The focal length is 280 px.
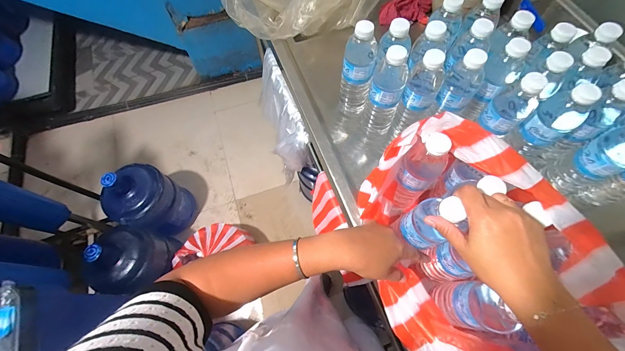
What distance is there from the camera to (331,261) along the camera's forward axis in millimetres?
338

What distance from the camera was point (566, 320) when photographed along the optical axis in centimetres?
24.5

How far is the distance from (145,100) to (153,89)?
0.467ft

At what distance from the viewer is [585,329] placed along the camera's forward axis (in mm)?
241

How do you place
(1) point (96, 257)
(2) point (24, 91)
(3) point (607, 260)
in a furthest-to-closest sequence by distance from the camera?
(2) point (24, 91) > (1) point (96, 257) > (3) point (607, 260)

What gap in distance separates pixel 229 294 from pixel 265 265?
2.07 inches

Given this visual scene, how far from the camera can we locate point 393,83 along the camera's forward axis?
0.480 meters

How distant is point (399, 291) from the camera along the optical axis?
1.309 ft

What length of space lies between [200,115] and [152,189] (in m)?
0.724

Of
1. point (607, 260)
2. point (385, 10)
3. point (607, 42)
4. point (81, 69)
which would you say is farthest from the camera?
point (81, 69)

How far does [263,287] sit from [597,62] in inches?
23.09

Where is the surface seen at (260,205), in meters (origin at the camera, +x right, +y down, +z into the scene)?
(-0.279, 0.158, 1.478)

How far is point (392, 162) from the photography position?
38.7 cm

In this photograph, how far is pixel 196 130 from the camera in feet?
5.550

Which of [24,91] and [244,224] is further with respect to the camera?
[24,91]

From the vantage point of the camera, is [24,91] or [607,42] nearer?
[607,42]

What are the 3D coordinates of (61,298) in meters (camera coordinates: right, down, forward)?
(-0.807, 0.397, 0.894)

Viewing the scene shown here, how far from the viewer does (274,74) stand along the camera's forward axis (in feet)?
3.519

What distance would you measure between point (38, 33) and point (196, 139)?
154.3 cm

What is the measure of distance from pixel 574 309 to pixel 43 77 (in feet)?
8.320

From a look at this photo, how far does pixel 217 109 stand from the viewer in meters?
1.732

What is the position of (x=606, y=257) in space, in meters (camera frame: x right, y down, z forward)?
(0.315, 0.088, 0.298)

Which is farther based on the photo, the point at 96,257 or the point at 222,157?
the point at 222,157
